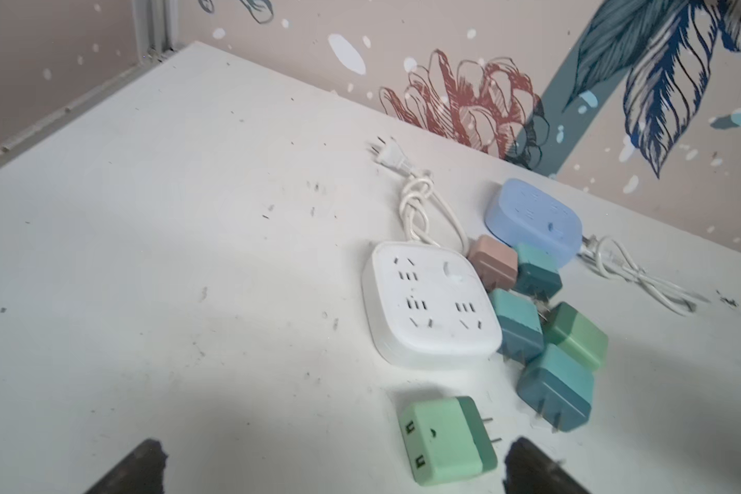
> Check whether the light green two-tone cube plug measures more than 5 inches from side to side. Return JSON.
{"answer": false}
